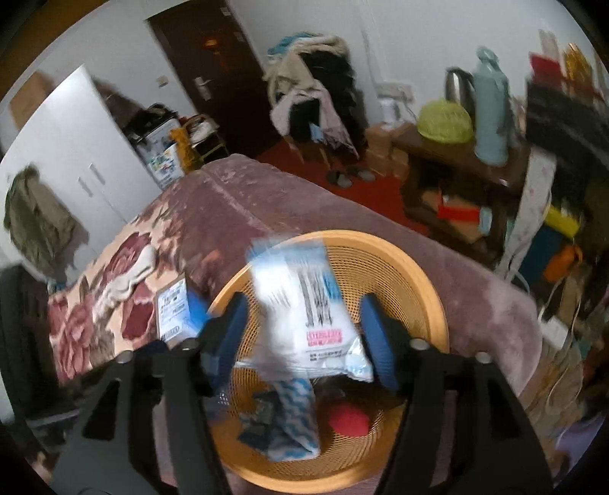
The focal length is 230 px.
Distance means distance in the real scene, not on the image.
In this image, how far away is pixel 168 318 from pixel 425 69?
143.7 cm

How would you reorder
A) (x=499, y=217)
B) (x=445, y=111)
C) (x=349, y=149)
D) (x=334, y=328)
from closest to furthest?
(x=334, y=328) → (x=499, y=217) → (x=445, y=111) → (x=349, y=149)

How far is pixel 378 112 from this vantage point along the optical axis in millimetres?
1340

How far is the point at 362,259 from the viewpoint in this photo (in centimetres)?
25.1

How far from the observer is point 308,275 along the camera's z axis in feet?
0.380

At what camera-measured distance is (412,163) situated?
869 mm

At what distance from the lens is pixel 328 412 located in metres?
0.199

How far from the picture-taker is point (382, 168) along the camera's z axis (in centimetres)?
134.0

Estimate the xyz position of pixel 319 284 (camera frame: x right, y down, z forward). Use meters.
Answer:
(0.009, 0.020, 0.114)

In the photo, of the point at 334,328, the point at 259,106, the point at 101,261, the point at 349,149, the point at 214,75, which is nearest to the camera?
the point at 334,328

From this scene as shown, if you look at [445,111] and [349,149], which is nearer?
[445,111]

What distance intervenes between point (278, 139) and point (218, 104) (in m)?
0.783

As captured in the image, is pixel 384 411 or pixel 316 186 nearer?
pixel 384 411

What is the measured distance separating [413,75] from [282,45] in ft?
2.776

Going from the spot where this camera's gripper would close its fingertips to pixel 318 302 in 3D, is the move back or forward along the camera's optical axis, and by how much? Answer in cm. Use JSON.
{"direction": "back", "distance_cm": 2.0}

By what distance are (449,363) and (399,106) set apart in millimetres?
1507

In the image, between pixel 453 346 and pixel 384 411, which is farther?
pixel 453 346

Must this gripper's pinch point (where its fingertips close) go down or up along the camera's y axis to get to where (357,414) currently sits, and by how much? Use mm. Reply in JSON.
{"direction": "down", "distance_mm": 131}

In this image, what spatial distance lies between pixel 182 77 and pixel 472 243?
8.109 ft

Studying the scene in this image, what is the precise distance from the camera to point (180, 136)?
4.787 ft

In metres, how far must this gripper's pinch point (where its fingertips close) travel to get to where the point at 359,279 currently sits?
0.154

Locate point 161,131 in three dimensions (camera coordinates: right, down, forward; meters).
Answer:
(-1.066, -0.849, 1.419)

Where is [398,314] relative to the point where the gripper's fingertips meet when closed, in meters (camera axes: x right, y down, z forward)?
(0.099, 0.037, 0.090)

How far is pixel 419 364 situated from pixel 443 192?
108.4 centimetres

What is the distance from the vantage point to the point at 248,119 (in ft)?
6.984

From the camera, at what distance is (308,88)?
1.195m

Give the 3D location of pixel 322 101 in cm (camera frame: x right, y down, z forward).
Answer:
(12.9, -83.0, 119.2)
